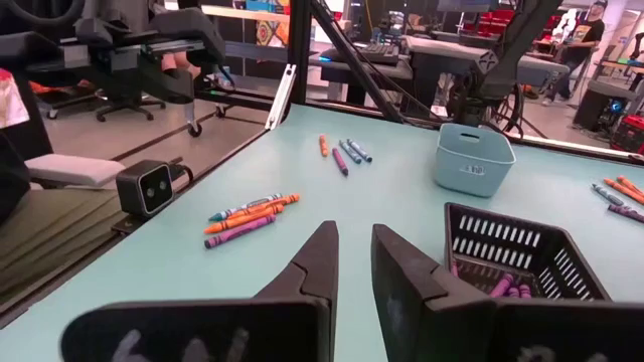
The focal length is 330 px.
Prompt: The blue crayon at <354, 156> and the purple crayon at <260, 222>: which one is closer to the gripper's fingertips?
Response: purple crayon

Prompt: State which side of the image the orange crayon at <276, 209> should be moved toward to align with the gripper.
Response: right

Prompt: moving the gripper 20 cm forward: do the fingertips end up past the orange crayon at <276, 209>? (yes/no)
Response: no

